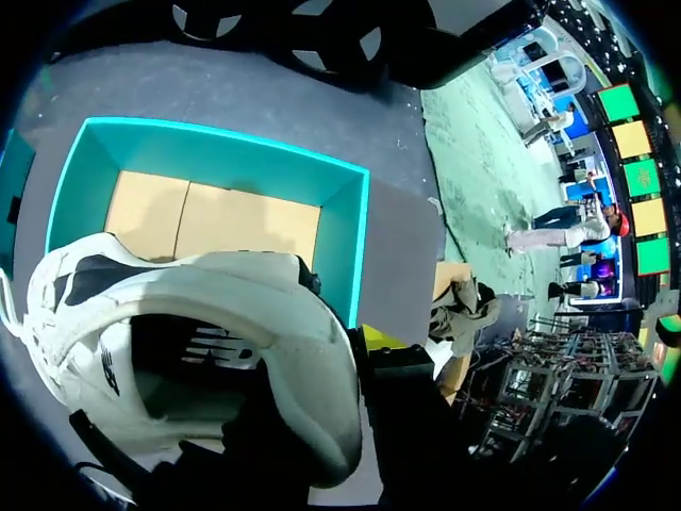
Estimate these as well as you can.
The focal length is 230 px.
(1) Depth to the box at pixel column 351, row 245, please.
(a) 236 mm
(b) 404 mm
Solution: a
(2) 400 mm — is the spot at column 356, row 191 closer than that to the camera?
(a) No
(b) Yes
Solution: b
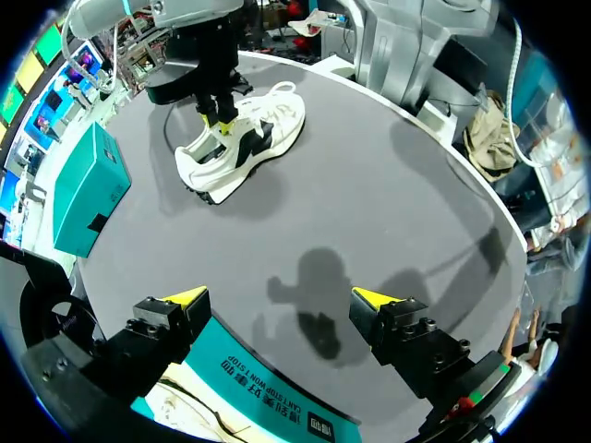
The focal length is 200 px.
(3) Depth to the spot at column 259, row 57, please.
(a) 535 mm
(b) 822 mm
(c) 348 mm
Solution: a
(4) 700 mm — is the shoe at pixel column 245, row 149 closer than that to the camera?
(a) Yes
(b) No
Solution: a
